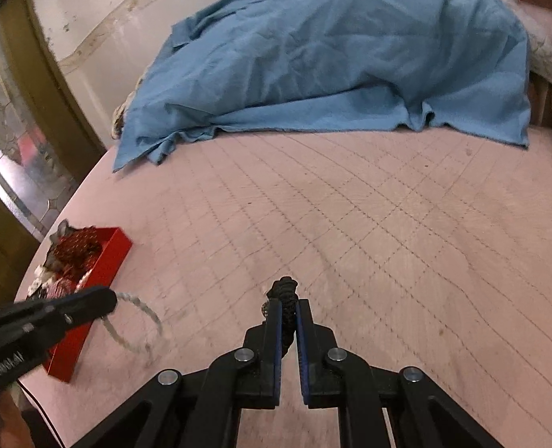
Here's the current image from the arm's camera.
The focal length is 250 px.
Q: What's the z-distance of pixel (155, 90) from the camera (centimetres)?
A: 53.1 centimetres
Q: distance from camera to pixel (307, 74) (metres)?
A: 0.383 metres
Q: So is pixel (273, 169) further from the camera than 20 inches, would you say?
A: No
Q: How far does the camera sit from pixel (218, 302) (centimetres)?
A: 22.3 centimetres
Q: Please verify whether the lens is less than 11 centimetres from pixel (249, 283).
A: No
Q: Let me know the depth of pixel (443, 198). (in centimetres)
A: 23.1 centimetres
